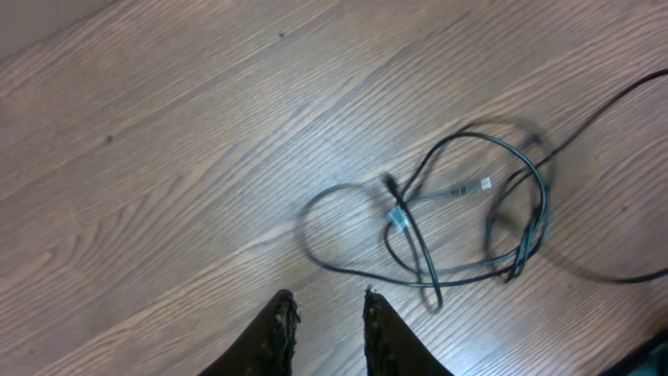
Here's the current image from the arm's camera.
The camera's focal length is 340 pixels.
Operator: I'm wondering how far the spot at pixel (522,69) is from the spot at pixel (150,206). [cm]
Robot: ~52.9 centimetres.
Operator: Give the depth of the spot at pixel (522,69) relative to the camera. [cm]
Robot: ~46.4 centimetres.
Operator: Could you estimate how far the spot at pixel (312,341) is from the camera? [cm]
Robot: ~41.8 centimetres.
Operator: What is the Euclidean distance between the spot at pixel (267,92) and the spot at pixel (411,300)? [cm]
Robot: ~32.8 centimetres.
Operator: what is distance of the spot at pixel (150,206) to the camera
[cm]
Robot: ~43.1 centimetres.
Operator: Would you say the spot at pixel (63,305) lies more than 30 centimetres from where the camera is? Return a boolean.
Robot: True
Operator: In the actual world, the spot at pixel (312,341) is how far from the spot at pixel (25,19)? [cm]
Robot: ~53.5 centimetres.
Operator: Please tell me the depth of the spot at pixel (25,19) as seen from the camera. [cm]
Robot: ~41.8 centimetres.
